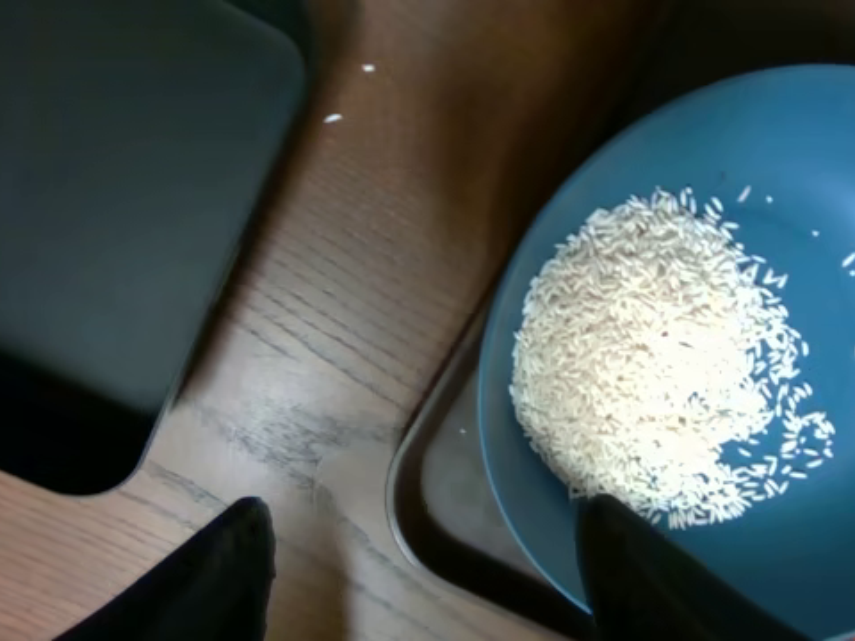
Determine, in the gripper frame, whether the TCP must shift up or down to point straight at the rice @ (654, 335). down
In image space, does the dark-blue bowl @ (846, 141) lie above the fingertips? yes
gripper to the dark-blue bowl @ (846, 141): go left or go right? right
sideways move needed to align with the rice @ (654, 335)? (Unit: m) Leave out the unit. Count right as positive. 0.088
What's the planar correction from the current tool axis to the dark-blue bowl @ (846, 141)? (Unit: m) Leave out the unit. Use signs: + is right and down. [0.145, -0.041]
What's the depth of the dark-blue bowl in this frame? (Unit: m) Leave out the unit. 0.197
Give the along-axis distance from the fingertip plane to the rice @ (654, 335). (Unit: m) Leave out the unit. 0.126
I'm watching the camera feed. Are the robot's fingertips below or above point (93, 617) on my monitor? above
